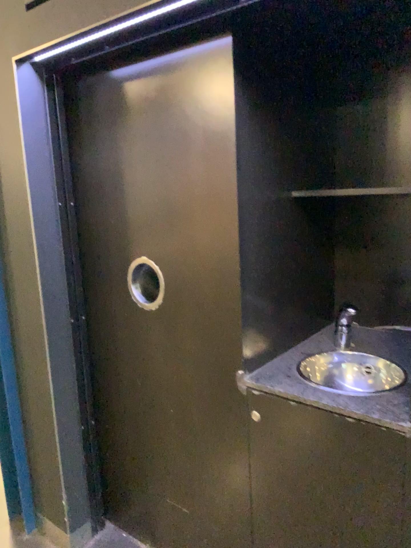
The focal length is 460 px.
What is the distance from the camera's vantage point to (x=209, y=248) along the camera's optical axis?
55.0 inches

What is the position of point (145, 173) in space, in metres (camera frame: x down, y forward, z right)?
(-0.31, 1.51, -0.20)

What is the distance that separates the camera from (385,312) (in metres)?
1.77

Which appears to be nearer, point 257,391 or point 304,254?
point 257,391

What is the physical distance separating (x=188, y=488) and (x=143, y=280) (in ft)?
2.50

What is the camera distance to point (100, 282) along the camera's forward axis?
177 cm

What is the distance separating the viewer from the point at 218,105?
1285 millimetres

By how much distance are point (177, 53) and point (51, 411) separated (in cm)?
133

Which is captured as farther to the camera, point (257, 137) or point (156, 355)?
point (156, 355)

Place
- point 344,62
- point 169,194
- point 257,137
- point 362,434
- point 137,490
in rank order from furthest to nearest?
point 137,490, point 344,62, point 169,194, point 257,137, point 362,434

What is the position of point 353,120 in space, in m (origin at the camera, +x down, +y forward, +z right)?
(-0.56, 1.73, 0.56)

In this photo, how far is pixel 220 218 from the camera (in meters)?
1.35

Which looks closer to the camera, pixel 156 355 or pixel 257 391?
pixel 257 391

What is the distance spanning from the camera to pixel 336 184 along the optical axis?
69.2 inches

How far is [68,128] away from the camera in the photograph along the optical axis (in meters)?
1.72

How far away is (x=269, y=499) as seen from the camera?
1.41m

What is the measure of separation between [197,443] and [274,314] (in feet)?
1.72

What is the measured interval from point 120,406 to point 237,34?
1.38 m

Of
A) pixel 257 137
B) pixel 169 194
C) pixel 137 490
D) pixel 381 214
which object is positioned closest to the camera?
pixel 257 137

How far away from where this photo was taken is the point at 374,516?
3.91ft

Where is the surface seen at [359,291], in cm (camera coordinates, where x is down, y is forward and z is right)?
(9, 181, 61)

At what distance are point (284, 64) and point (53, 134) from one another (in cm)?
82

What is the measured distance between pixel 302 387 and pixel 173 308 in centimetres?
48
